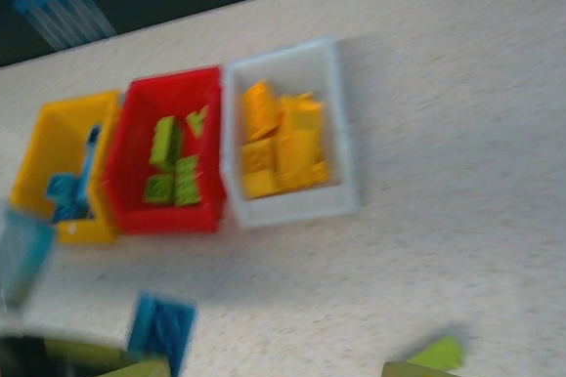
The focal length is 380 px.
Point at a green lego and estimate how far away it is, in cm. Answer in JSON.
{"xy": [169, 136], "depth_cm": 46.7}
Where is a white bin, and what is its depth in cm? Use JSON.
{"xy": [303, 67], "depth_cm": 41.4}
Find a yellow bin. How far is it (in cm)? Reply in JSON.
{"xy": [56, 150], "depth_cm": 49.8}
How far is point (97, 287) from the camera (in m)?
0.46
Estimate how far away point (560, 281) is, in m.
0.32
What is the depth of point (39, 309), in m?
0.47
